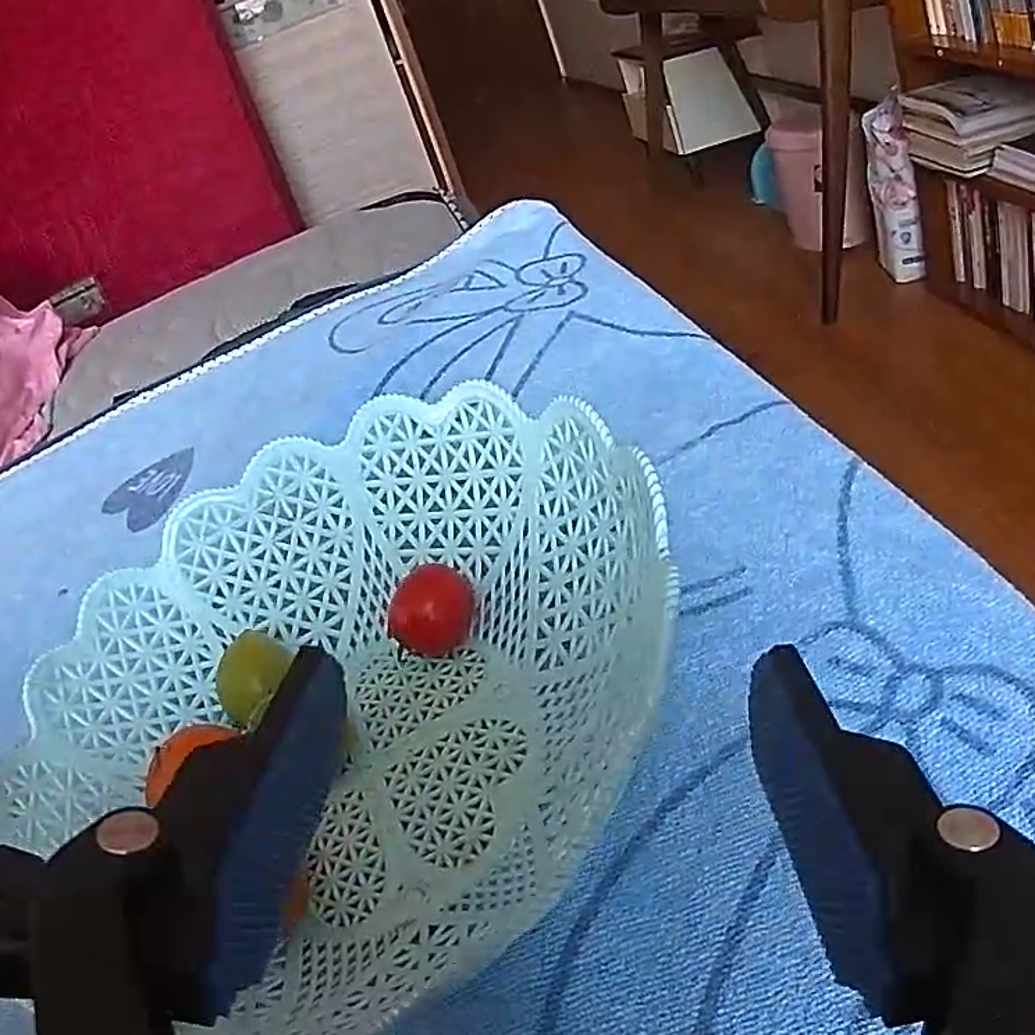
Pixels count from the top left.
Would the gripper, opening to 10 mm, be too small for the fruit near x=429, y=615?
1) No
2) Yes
2
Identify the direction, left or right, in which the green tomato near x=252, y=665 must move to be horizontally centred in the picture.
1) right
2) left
1
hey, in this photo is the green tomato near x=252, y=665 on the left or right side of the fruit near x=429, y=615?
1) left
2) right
1
